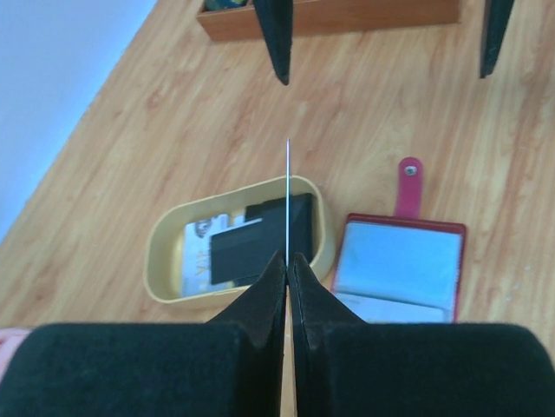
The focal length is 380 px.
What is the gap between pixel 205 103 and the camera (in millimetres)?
518

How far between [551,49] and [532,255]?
205 millimetres

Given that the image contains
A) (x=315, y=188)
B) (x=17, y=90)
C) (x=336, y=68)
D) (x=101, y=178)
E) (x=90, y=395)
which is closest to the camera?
(x=90, y=395)

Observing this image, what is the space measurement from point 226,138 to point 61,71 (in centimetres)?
36.0

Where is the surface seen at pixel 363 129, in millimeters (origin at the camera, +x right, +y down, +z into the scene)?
(90, -82, 390)

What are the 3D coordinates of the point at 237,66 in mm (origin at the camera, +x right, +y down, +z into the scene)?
(-56, -197, 525)

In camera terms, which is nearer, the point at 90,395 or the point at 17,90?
the point at 90,395

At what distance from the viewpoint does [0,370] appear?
0.41 m

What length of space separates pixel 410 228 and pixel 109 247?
0.36m

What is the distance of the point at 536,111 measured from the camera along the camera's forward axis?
319 millimetres

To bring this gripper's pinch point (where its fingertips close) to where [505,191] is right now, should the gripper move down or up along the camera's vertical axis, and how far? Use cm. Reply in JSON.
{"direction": "up", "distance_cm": 3.4}

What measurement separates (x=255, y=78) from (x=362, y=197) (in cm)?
24.0

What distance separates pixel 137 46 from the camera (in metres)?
0.67

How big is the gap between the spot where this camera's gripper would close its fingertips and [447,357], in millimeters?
118

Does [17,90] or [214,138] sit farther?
[17,90]

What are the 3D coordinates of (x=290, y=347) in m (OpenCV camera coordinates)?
(0.003, 0.029, 0.077)

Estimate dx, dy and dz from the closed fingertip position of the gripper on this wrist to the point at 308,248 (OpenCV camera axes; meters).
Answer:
(0.022, 0.016, 0.188)

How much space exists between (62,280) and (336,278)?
1.211 ft

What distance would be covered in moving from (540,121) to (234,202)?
11.40 inches

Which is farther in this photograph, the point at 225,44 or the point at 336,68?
the point at 225,44

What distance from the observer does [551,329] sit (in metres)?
0.25

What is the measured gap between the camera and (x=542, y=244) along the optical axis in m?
0.28

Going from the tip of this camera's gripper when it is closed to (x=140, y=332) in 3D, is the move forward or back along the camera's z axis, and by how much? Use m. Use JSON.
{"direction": "back", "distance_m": 0.114}

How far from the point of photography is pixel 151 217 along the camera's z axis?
46.8cm

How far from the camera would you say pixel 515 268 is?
276 mm

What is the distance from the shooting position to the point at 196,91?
0.54 metres

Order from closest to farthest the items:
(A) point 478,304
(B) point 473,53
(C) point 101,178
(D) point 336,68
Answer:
1. (A) point 478,304
2. (B) point 473,53
3. (D) point 336,68
4. (C) point 101,178
